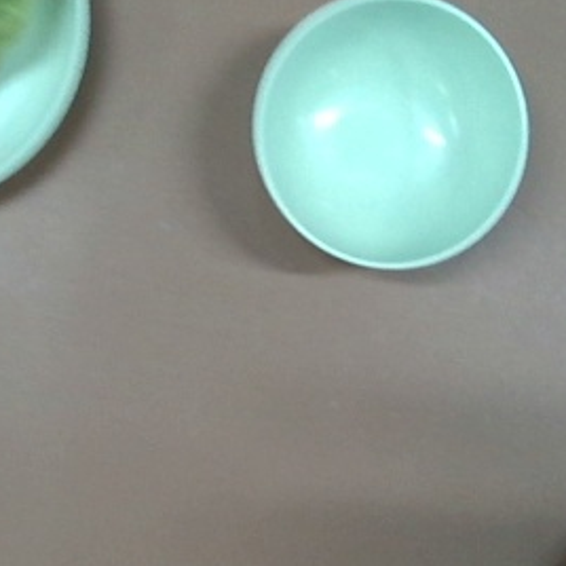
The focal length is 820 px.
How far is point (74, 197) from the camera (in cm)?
45.0
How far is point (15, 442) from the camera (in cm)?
45.5
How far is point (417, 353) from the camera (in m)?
0.461
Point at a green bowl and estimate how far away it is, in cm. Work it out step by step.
Location: (389, 134)
Opposite edges: (254, 129), (529, 129)
Apparent size = 529 - 254 = 275 px
Real size ≈ 13.9 cm
Distance from the camera = focal length * real size / apparent size = 820 * 13.9 / 275 = 41.4 cm
